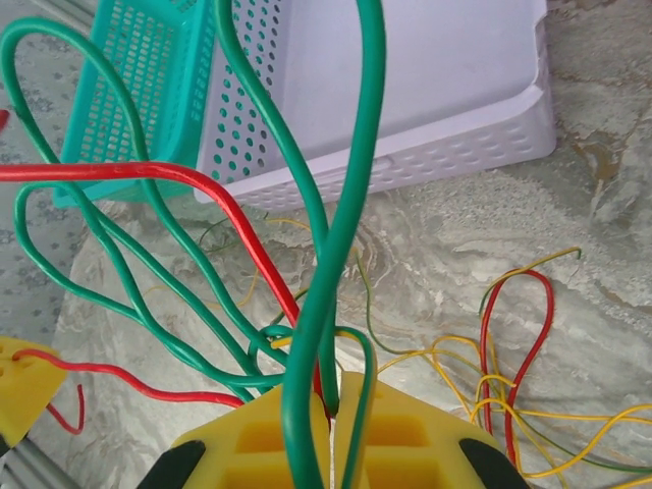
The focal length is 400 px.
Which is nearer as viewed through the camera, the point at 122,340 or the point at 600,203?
the point at 600,203

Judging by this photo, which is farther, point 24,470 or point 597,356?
point 24,470

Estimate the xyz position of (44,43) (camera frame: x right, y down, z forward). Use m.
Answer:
(-0.484, -0.345, 0.673)

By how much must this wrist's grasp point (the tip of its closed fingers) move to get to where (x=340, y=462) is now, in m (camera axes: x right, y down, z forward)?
(0.001, -0.003, -0.034)

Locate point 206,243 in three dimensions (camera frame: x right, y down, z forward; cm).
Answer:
(-13.1, -0.1, 43.1)

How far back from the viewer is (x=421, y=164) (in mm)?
250

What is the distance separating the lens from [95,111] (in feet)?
1.614

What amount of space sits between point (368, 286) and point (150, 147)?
395 millimetres

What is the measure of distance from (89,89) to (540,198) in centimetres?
52.2

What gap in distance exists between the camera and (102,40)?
0.508 m

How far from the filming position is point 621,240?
0.207 meters

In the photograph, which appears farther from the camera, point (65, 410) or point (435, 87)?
point (65, 410)

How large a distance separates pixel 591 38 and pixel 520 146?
90 mm

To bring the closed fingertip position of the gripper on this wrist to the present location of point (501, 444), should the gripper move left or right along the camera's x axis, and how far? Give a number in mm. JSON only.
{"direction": "right", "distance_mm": 96}

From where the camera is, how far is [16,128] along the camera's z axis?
0.644 meters

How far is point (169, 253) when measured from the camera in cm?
47.4

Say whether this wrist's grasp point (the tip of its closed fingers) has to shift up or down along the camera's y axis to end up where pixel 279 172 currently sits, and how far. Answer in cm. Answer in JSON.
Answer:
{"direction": "up", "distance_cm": 8.2}

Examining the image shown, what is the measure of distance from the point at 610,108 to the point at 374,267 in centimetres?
17.3

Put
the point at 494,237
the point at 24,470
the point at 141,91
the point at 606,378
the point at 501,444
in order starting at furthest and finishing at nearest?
the point at 24,470 → the point at 141,91 → the point at 494,237 → the point at 501,444 → the point at 606,378

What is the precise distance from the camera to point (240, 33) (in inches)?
14.54

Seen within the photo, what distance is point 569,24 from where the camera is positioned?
0.816ft

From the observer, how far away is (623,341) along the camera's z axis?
19.7 cm

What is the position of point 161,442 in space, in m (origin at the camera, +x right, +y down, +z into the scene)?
(-0.169, 0.201, 0.401)

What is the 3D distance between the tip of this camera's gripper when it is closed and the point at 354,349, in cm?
20.3

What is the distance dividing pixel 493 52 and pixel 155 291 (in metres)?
0.423

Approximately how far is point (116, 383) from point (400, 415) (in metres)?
0.508

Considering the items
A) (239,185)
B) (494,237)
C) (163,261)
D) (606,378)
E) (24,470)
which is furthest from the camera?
(24,470)
